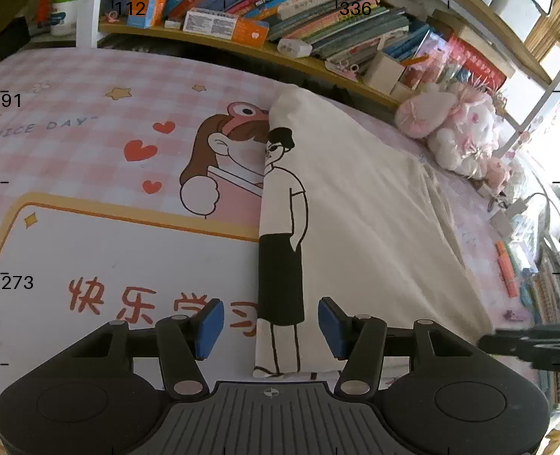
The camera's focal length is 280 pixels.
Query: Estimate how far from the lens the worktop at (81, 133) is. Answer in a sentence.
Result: The worktop at (81, 133) sits 0.231m from the camera.
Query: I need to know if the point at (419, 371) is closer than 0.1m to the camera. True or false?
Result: true
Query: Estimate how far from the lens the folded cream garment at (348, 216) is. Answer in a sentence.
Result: The folded cream garment at (348, 216) lies at roughly 0.247m from the camera.
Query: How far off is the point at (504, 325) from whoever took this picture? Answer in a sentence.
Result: From the viewpoint of this photo, the point at (504, 325) is 0.283m away.
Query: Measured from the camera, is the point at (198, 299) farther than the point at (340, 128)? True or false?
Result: false
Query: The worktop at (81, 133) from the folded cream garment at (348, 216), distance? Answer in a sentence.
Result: The segment joining the worktop at (81, 133) and the folded cream garment at (348, 216) has a length of 0.281m.
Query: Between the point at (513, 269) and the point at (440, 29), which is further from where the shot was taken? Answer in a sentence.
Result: Between the point at (440, 29) and the point at (513, 269), the greater distance from the camera belongs to the point at (440, 29).
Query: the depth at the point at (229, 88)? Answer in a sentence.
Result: The estimated depth of the point at (229, 88) from the camera is 0.371m.
